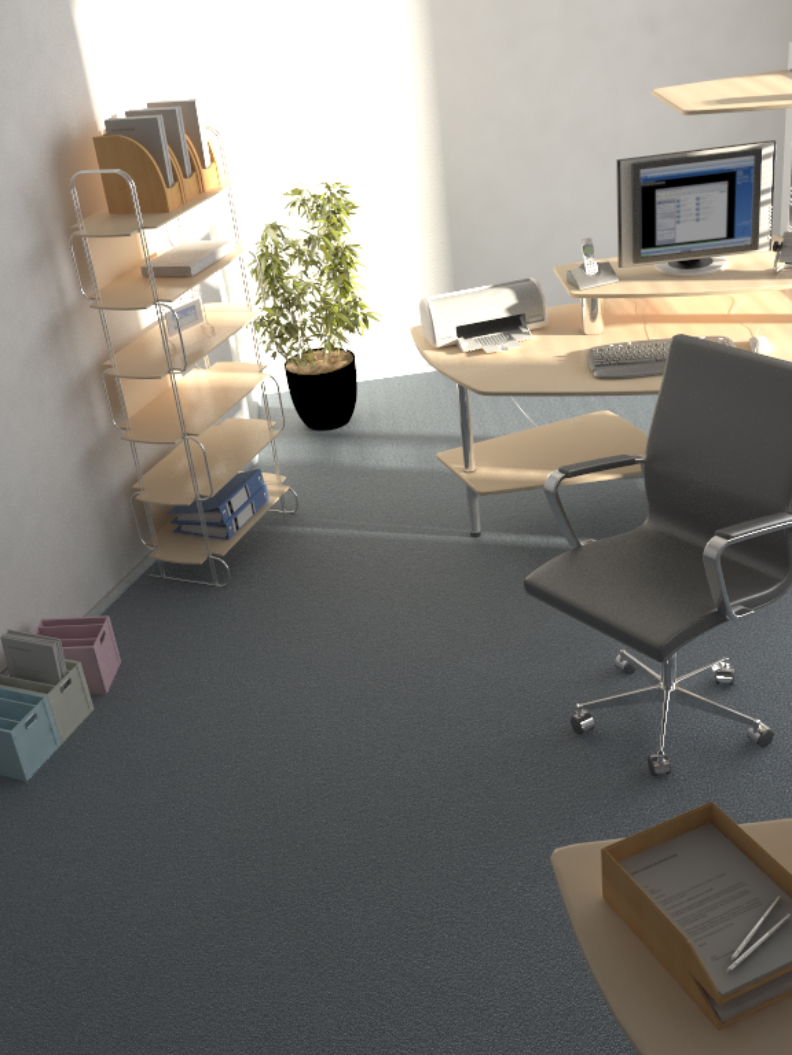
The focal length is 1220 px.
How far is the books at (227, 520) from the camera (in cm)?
479.7
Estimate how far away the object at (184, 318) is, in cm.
441.5
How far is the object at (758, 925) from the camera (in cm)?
190.8
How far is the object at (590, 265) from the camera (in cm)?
431.7
